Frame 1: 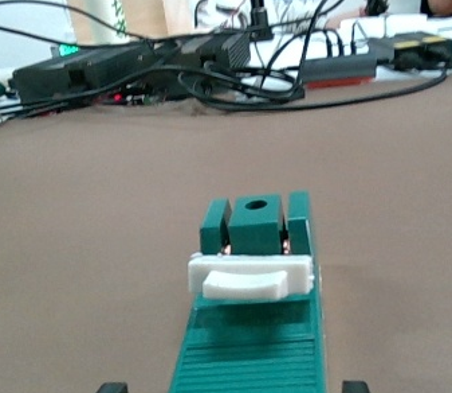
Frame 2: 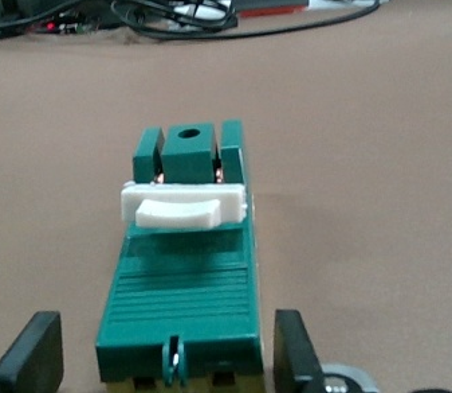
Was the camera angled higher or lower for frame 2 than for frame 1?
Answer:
lower
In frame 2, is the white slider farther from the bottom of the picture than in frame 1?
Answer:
yes
